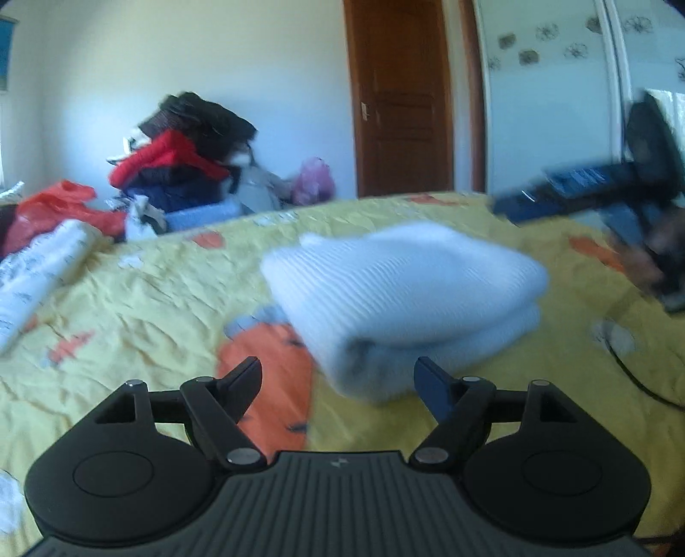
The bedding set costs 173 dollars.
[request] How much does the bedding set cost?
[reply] The bedding set costs 173 dollars.
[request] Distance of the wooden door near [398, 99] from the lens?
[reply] 2235 millimetres
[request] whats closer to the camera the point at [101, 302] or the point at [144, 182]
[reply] The point at [101, 302]
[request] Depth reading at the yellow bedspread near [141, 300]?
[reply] 365 millimetres
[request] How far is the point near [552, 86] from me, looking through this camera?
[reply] 844 millimetres
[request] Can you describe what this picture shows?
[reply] A bed with a patterned yellow cover has a folded, pale cloth item in the middle and a pile of clothes at the back, with a black gripper in the foreground and another dark device held at the right.
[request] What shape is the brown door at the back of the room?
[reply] The door is a tall, upright rectangle.
